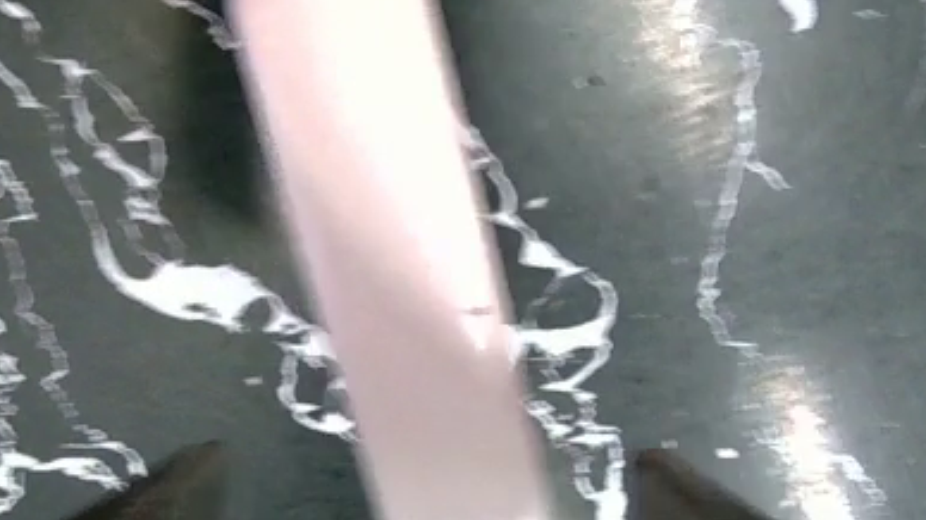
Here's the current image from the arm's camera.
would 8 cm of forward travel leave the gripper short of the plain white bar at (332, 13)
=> no
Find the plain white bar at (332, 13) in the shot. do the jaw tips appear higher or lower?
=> lower
